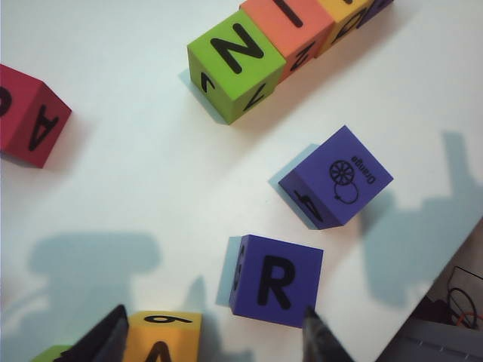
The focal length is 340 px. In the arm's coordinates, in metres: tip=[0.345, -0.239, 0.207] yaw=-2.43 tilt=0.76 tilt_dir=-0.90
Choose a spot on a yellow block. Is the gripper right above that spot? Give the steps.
Yellow block: at (162, 340)
Spot straight below the gripper: (222, 287)
Gap right in the image: about -0.033 m
Gap up in the image: about -0.027 m
Image right, in the arm's axes = (cos(yaw), sin(yaw)) = (cos(-2.43), sin(-2.43)) = (-0.757, -0.653)
Image up, in the arm's axes = (-sin(yaw), cos(yaw)) = (0.653, -0.757)
Move = gap right * image right + gap up * image up = -0.033 * (-0.757, -0.653) + (-0.027) * (0.653, -0.757) = (0.007, 0.042) m
Goal = tip + move = (0.345, -0.239) + (0.007, 0.042) = (0.352, -0.197) m
Distance to move = sqrt(0.007^2 + 0.042^2) = 0.043 m
Lined up (within 0.02 m)? 0.043 >= 0.02, so no
